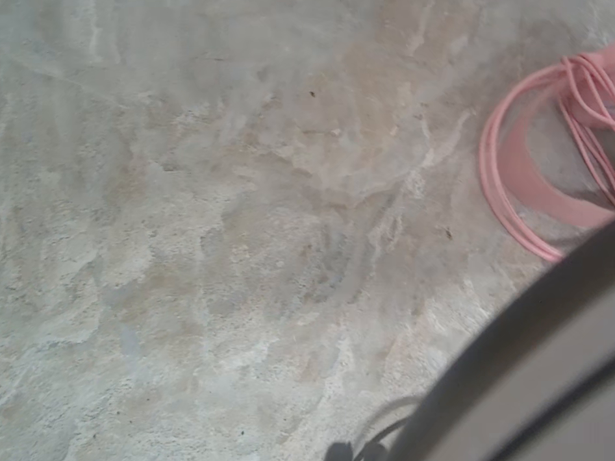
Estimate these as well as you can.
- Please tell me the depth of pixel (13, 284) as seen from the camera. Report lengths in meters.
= 0.315
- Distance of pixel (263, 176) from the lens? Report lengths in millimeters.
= 360
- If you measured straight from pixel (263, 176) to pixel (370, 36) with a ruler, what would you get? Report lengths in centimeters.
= 17.7
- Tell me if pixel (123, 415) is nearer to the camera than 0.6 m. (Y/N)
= Y
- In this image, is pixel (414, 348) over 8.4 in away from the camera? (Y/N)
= Y
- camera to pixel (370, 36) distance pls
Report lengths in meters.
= 0.417
